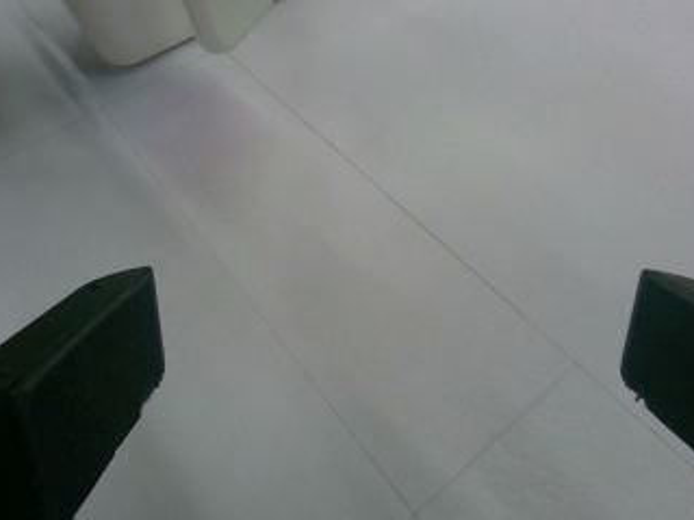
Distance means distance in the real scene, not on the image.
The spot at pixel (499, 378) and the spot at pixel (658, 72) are 23.1 cm apart.
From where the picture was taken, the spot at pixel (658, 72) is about 29.2 cm away.
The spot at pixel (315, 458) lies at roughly 19.0 cm from the camera.
